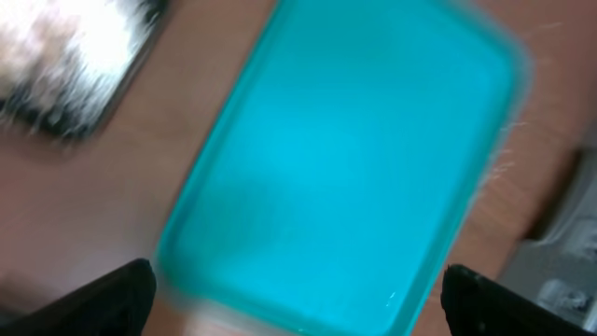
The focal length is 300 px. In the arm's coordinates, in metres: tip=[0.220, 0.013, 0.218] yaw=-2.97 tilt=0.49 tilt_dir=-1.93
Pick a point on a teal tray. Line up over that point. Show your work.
Teal tray: pixel (326, 199)
Where the gripper would land: (241, 193)
Gap right in the image ~ 0.093 m
Gap up in the image ~ -0.008 m
Image right, in the arm's axes = (cos(yaw), sin(yaw)) = (cos(-2.97), sin(-2.97)) = (-0.985, -0.171)
Image up, in the arm's axes = (-sin(yaw), cos(yaw)) = (0.171, -0.985)
Move = gap right * image right + gap up * image up = 0.093 * (-0.985, -0.171) + (-0.008) * (0.171, -0.985) = (-0.093, -0.008) m
Goal = tip + move = (0.220, 0.013) + (-0.093, -0.008) = (0.127, 0.005) m
Length of the move = sqrt((-0.093)**2 + (-0.008)**2) = 0.093 m
Already lined up (within 0.02 m)? 0.093 >= 0.02, so no
